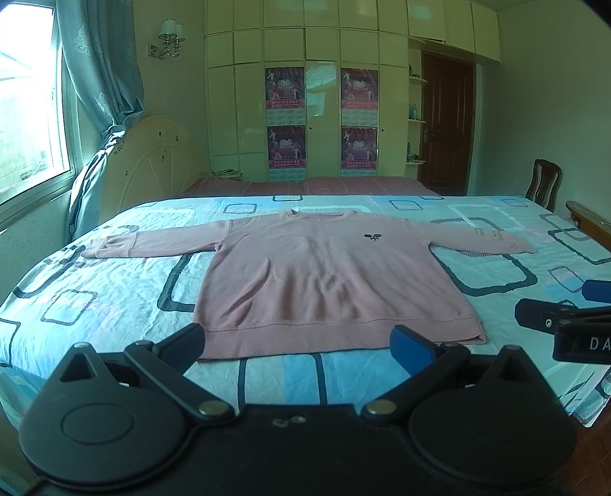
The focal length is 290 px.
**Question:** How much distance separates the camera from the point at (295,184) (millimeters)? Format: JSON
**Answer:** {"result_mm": 2335}

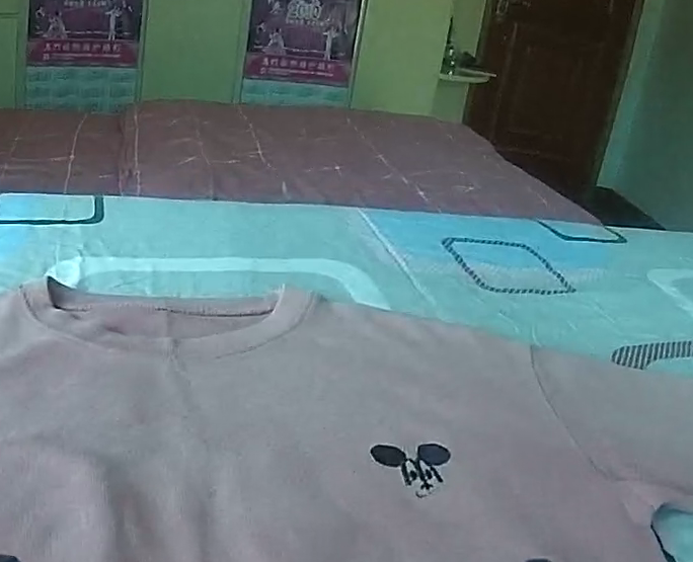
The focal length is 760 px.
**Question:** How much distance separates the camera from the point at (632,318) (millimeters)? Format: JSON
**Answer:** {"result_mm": 653}

